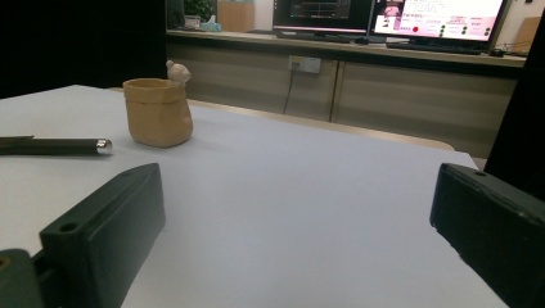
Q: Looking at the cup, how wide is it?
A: It measures about 3.0 in.
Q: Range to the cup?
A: Approximately 13.4 in.
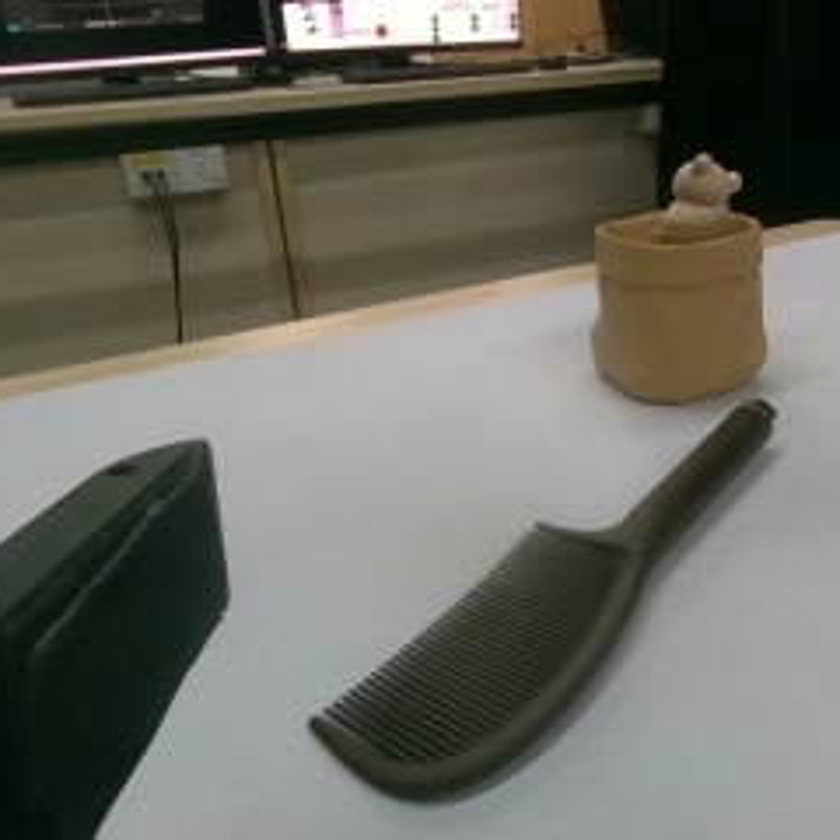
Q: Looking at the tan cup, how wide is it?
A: It measures about 3.0 in.
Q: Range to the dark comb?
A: Approximately 7.8 in.
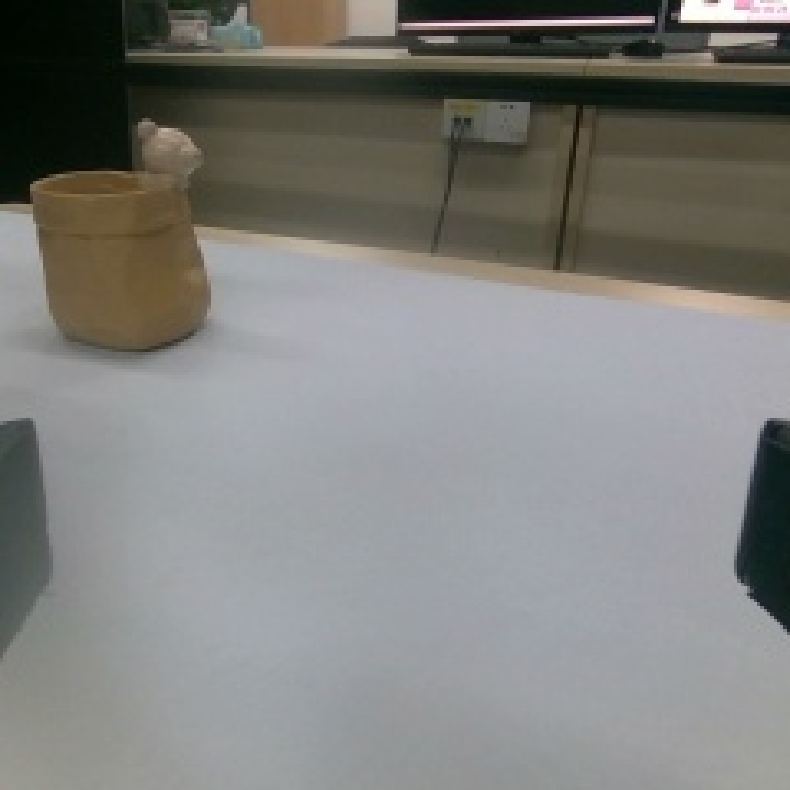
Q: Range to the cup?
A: Approximately 13.2 in.
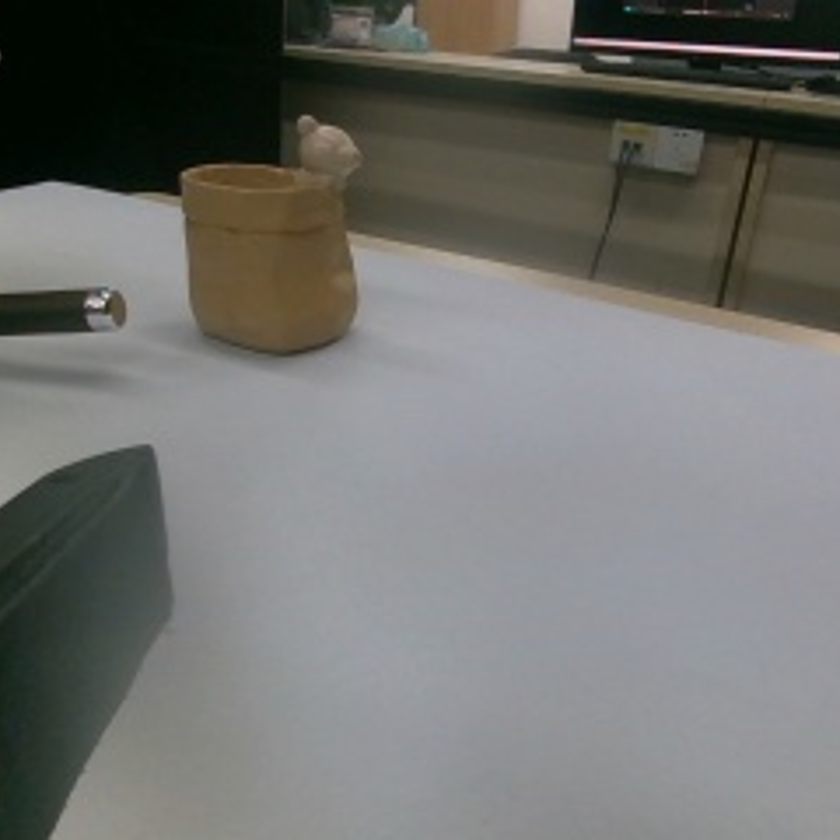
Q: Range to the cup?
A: Approximately 13.7 in.
